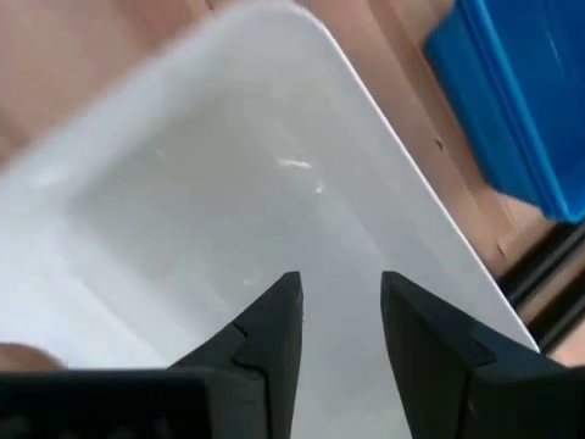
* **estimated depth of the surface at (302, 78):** 25.0cm.
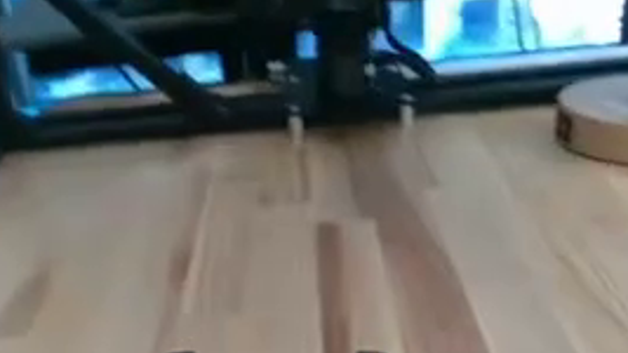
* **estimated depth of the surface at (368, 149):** 70.5cm.
